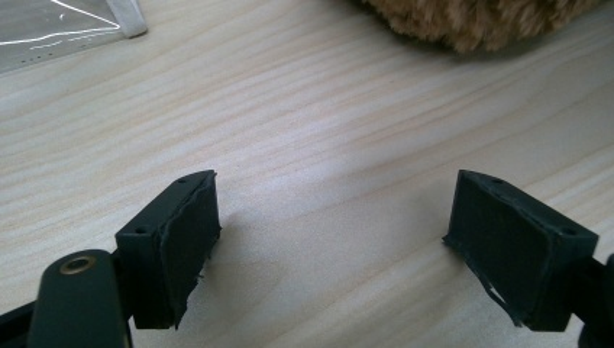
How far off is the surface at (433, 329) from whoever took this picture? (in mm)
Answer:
90
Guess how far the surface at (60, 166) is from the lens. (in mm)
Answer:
118
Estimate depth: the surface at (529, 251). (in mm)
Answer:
64
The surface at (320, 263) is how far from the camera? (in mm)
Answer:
100
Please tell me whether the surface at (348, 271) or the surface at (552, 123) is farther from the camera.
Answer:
surface at (552, 123)
